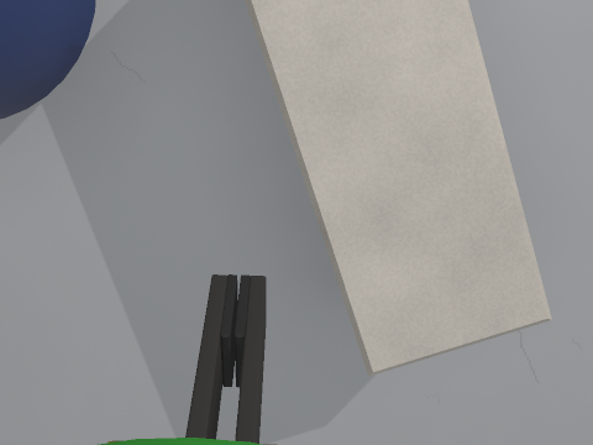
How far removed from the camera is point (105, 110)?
220 mm

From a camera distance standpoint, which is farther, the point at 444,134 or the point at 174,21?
the point at 174,21

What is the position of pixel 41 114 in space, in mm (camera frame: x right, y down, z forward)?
(-83, -35, 220)

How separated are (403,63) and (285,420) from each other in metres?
0.14

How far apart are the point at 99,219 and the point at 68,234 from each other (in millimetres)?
12

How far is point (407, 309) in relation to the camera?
0.572 ft

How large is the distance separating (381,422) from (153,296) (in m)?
0.09

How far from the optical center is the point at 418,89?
0.534 ft

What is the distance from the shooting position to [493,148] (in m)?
0.17

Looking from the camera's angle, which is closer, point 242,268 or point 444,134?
point 444,134

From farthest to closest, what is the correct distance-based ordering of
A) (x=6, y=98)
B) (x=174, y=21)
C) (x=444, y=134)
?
(x=174, y=21) > (x=6, y=98) > (x=444, y=134)

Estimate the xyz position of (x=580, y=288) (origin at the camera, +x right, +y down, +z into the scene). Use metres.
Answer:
(0.098, 0.023, 0.236)

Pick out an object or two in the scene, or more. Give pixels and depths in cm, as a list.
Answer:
- block (404, 171): 16.7 cm

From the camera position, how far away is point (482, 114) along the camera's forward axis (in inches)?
6.47

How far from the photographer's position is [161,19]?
0.21 metres

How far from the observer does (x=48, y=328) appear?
0.772 feet

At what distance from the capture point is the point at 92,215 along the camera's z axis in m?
0.23

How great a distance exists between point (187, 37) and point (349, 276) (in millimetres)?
98
